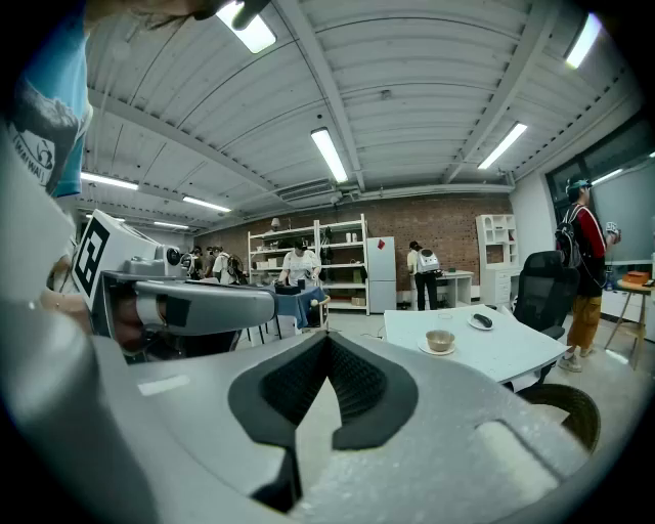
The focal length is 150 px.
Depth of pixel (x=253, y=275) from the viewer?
12.6 feet

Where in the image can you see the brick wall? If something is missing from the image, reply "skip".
(x=441, y=220)

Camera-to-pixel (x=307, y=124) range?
5.4 feet

